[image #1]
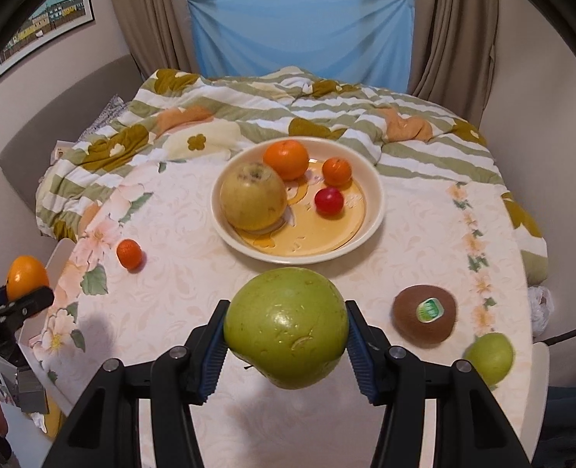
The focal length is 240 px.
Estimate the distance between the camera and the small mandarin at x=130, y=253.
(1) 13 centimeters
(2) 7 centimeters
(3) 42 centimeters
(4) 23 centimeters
(4)
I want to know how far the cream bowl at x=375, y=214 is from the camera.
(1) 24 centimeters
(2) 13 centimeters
(1)
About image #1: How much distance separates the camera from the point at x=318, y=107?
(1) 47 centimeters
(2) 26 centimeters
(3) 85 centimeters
(3)
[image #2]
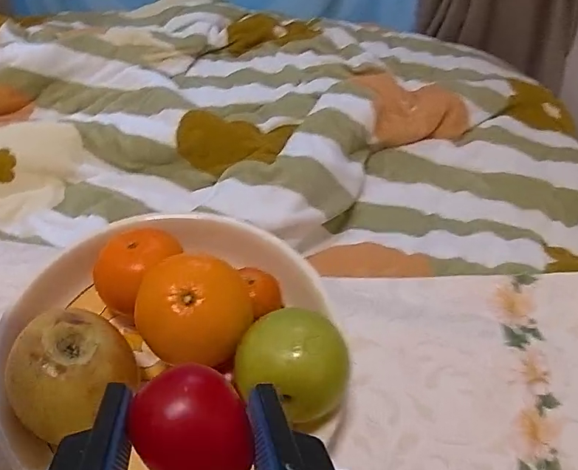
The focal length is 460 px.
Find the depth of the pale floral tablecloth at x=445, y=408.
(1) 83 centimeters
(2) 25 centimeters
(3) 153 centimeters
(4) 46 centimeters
(2)
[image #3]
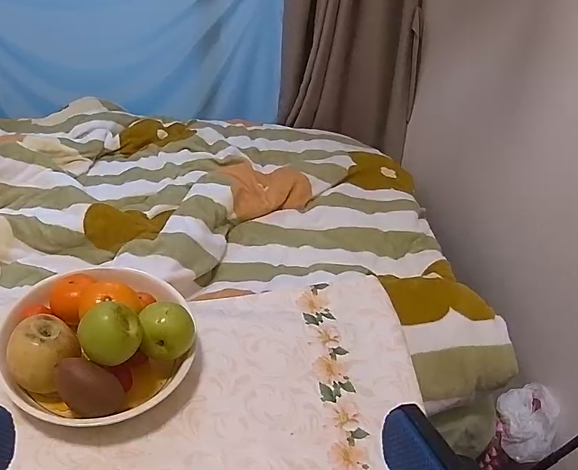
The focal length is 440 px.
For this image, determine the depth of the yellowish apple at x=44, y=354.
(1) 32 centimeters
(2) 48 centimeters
(1)
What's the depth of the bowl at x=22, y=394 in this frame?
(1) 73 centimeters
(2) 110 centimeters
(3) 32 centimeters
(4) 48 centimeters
(3)
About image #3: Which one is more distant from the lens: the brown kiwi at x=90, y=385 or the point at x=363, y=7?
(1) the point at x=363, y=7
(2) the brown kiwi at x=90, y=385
(1)
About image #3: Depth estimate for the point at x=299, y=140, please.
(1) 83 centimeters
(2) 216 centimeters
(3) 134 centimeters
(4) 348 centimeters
(3)
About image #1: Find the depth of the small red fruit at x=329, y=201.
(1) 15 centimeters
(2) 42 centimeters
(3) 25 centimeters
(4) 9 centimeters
(3)
